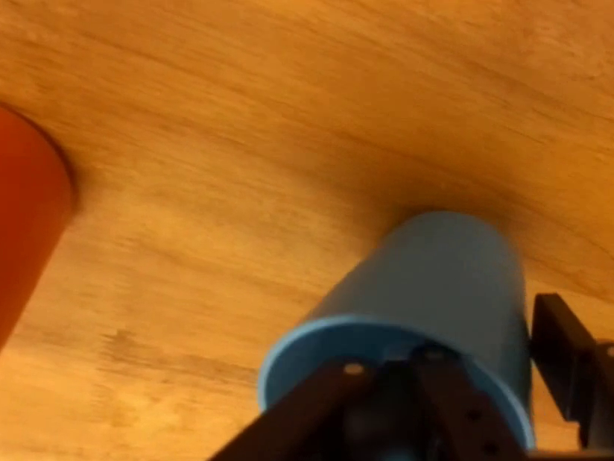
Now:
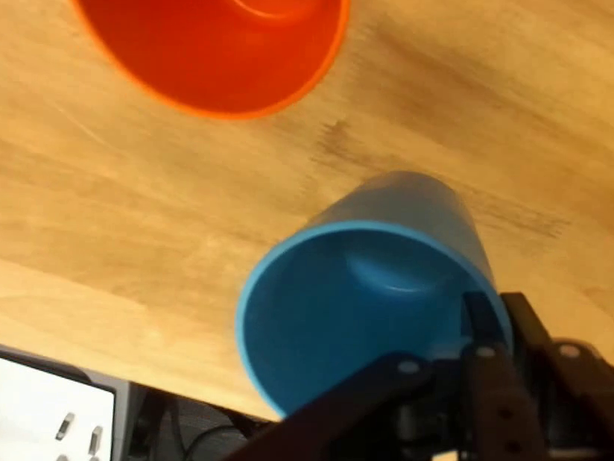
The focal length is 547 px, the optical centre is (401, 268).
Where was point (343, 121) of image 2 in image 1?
[125, 329]
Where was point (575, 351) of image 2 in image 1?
on the gripper
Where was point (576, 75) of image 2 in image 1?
hidden
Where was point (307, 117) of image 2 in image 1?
[80, 330]
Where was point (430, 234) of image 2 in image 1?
moved
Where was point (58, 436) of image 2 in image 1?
out of view
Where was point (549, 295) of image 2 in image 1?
out of view
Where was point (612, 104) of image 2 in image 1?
hidden
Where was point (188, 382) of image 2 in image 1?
out of view
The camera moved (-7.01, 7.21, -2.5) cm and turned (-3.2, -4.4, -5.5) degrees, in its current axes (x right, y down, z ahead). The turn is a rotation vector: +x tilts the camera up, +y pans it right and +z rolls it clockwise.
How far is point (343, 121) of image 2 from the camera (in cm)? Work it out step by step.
Same point in image 1: (125, 329)
Lens distortion: small
Corrected for the turn = (125, 329) rotated by (3.2, 4.4, 5.5) degrees = (174, 273)
Shift in x = 174 - 343 = -169 px
Pixels from centre = 174 - 401 = -227 px
Depth = (focal length * move right - pixels from centre * move ahead) / shift = (547 * (-7.01) - (-227) * (-2.5)) / (-169) = (-3834.47 - 567.5) / (-169) = -4401.97 / (-169) = 26.0 cm
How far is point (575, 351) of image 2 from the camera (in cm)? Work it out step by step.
Same point in image 1: it moves with the camera, so can't triangulate
Depth ≈ 12.7 cm
